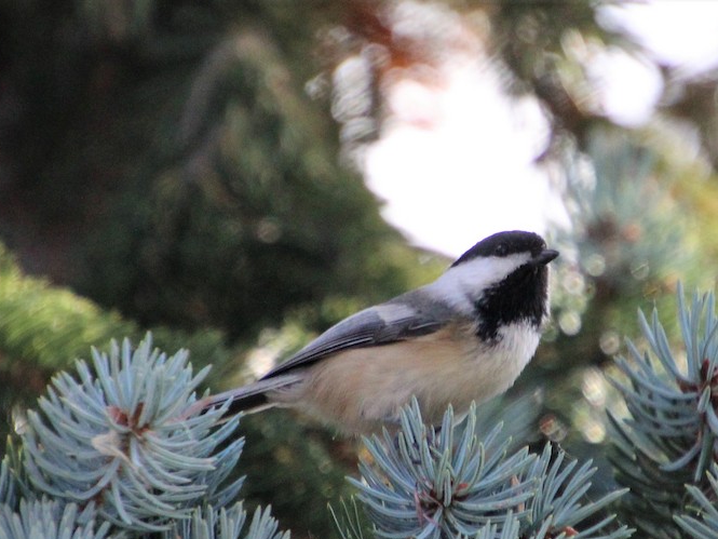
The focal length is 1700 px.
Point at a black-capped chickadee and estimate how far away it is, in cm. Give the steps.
Position in the image: (420, 345)
Opposite edges: (229, 409), (558, 254)
Apparent span = sqrt((558 - 229)^2 + (409 - 254)^2) = 364 px
True span: about 12.2 cm
Depth = focal length * true span / apparent span = 1700 * 12.2 / 364 = 57.0 cm
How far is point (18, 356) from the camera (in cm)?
48.3
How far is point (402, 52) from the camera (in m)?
0.618
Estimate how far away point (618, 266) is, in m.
0.530
